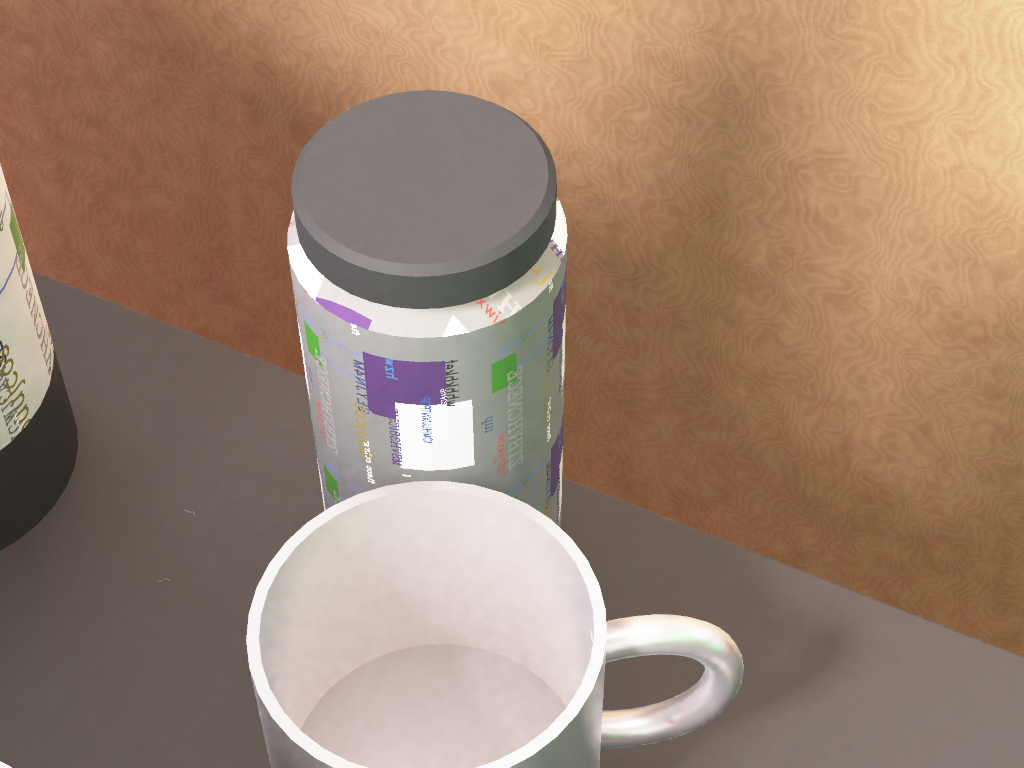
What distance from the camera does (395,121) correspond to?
46.3cm

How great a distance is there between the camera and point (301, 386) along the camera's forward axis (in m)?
0.61

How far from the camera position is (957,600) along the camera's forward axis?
1.13 meters

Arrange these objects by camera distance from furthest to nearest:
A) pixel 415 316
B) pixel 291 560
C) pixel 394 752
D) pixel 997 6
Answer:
pixel 997 6, pixel 394 752, pixel 291 560, pixel 415 316

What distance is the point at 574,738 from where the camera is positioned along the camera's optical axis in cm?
45.0

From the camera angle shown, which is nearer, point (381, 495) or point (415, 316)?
point (415, 316)

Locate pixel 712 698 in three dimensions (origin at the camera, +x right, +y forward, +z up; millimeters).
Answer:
(52, 491, -81)

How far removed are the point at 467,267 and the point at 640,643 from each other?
10.5 centimetres

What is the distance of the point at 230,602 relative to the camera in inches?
21.86

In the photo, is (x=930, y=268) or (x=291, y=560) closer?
(x=291, y=560)

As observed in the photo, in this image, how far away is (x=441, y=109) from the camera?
1.529 feet

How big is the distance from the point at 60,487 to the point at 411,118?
0.615 feet

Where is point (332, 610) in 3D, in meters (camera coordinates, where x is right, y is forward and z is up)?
(-0.048, 0.507, -0.060)

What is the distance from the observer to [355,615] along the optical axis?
51.7 centimetres

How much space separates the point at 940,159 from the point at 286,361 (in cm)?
52.9

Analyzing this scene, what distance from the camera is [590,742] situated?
467 mm

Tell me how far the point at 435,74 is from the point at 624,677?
1.764 ft

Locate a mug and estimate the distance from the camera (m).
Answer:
(456,641), 0.539 m
